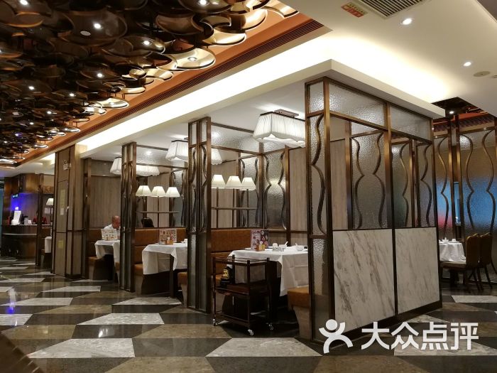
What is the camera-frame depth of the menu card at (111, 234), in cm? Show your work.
Edges: (101, 233), (119, 233)
True size across the view ≈ 36.9 cm
Size in the image = 119 - 101 = 18 px
Focal length ≈ 390 px
Depth = focal length × true size / size in the image = 390 × 36.9 / 18 = 799.5 cm
